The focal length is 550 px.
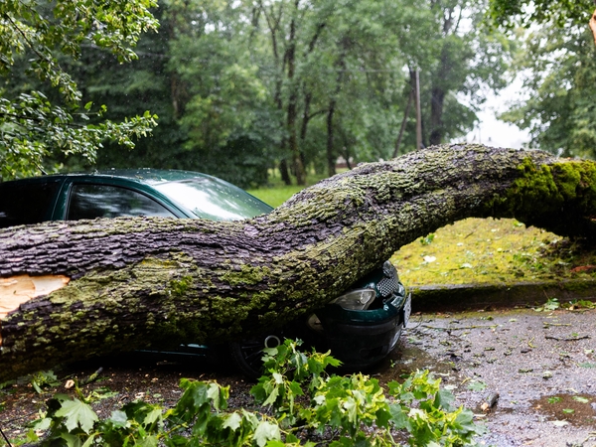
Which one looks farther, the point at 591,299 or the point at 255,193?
the point at 255,193

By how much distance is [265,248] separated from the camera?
361 centimetres

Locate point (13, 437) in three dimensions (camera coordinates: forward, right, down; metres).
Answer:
(3.54, -1.81, 1.36)

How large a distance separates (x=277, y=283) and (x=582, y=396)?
2.17 metres

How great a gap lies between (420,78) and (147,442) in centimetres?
3289

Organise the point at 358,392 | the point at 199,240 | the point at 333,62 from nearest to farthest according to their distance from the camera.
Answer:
the point at 358,392 < the point at 199,240 < the point at 333,62

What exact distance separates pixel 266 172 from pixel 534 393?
75.6 ft

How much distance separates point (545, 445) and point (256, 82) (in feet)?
65.9

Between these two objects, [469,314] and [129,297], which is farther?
[469,314]

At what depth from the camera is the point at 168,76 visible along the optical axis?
74.7 feet

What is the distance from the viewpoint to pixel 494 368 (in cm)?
433

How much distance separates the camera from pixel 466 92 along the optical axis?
35.3m

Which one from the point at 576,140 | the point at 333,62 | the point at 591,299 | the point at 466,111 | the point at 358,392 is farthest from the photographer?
the point at 466,111

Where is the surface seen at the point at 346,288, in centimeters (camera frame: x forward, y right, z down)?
(406, 36, 48)

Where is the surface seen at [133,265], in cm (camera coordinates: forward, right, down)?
(297, -88, 23)

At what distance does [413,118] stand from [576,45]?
13.0 metres

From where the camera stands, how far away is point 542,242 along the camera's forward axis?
24.6ft

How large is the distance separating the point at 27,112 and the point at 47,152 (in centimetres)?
53

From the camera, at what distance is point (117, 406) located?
392 centimetres

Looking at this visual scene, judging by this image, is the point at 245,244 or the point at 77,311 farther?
the point at 245,244

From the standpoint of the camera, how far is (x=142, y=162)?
23.7m

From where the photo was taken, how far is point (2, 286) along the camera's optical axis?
2.54 meters

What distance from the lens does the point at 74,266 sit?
2.77 metres
